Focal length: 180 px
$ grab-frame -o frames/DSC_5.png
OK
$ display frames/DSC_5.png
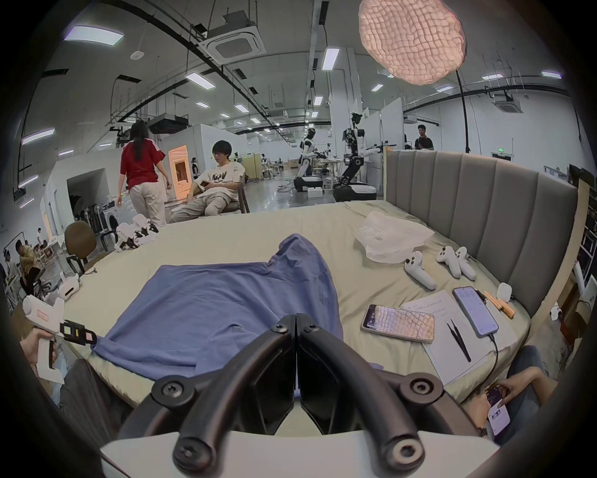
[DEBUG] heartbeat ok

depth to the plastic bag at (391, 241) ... 52.0cm
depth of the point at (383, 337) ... 28.2cm
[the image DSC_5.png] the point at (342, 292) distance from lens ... 41.3cm
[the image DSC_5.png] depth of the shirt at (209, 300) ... 41.3cm
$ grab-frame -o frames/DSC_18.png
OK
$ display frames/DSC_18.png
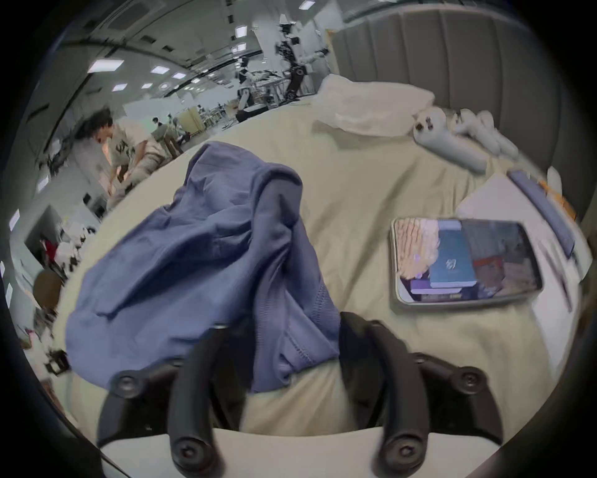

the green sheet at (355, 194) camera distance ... 15.2cm
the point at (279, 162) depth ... 22.6cm
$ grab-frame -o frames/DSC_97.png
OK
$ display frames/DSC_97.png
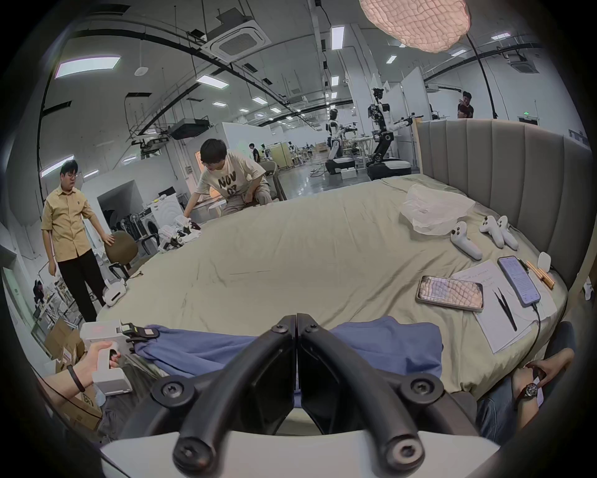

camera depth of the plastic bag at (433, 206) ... 45.8cm
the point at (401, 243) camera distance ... 46.1cm
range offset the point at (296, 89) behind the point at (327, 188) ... 259.3cm
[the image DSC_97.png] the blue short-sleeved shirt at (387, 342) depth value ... 22.3cm
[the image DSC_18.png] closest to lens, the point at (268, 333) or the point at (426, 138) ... The point at (268, 333)
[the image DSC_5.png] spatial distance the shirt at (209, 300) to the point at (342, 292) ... 34.3cm
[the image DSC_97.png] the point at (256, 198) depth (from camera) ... 155.1cm
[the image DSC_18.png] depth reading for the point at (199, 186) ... 23.4cm
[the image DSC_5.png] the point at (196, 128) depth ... 546.0cm
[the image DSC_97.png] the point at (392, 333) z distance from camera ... 23.6cm
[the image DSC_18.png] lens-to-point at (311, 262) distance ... 11.5cm
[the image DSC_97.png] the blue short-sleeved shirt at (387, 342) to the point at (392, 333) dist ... 2.1cm
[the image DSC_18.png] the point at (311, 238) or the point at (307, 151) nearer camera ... The point at (311, 238)
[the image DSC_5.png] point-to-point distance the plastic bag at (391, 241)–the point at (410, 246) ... 7.0cm
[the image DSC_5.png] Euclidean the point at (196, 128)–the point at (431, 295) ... 820.8cm
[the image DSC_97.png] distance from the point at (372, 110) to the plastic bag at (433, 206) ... 252.5cm
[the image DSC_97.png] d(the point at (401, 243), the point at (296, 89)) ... 838.7cm
